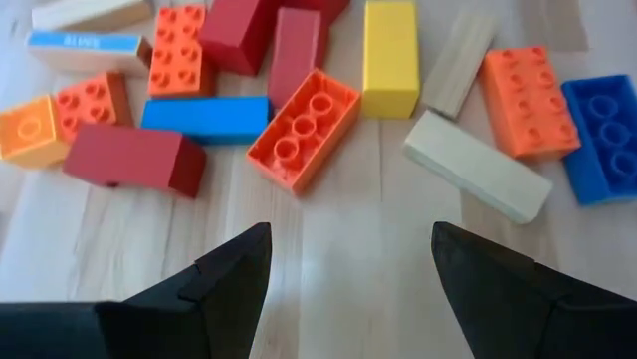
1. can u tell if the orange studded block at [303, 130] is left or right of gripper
Left
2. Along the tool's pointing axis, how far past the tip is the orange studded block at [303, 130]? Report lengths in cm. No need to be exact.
8cm
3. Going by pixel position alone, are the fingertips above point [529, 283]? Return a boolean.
True
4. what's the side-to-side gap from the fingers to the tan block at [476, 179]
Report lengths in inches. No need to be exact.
3in to the right
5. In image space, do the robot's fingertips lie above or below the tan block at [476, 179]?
Below
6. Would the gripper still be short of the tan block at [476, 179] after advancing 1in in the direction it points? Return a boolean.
True
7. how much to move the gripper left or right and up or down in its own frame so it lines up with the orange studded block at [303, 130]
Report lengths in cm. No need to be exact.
2cm to the left; 2cm up
